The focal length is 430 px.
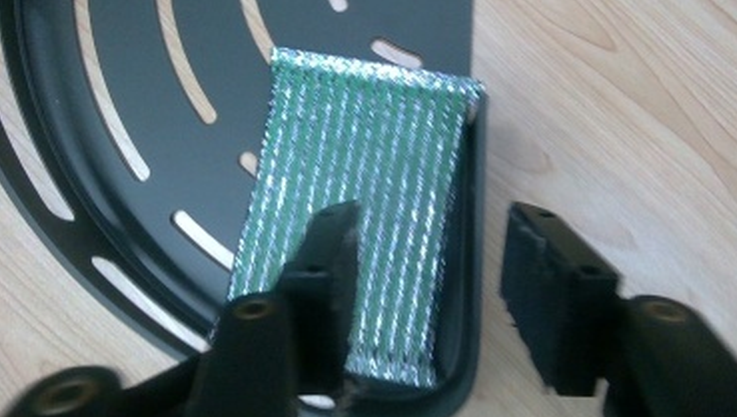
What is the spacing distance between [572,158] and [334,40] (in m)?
0.123

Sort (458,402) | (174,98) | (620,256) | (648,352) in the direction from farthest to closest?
1. (174,98)
2. (620,256)
3. (458,402)
4. (648,352)

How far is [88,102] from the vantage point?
0.691ft

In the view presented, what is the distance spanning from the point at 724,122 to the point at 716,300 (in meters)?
0.080

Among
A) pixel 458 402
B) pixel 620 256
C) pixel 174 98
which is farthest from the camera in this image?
pixel 174 98

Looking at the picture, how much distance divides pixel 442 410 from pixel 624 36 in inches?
7.24

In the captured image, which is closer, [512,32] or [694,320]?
[694,320]

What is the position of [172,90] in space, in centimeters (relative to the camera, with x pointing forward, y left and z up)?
(20.9, 9.2, 5.5)

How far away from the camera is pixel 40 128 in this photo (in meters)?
0.206

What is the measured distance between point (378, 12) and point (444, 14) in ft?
0.102

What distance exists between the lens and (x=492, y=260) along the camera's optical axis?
189 millimetres

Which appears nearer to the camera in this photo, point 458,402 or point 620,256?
point 458,402

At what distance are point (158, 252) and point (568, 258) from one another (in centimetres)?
17.9

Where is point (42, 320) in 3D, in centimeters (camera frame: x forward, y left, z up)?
(20.0, 14.7, -5.1)

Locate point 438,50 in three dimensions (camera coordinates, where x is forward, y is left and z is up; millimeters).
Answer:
(203, -33, 74)

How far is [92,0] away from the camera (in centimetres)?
21.7

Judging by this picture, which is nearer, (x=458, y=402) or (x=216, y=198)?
(x=458, y=402)

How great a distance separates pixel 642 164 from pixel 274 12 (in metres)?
0.184

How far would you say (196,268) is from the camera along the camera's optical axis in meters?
0.197

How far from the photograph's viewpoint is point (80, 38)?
0.215 meters

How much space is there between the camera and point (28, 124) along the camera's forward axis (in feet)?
0.660

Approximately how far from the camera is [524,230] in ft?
0.311

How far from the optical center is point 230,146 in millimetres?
204
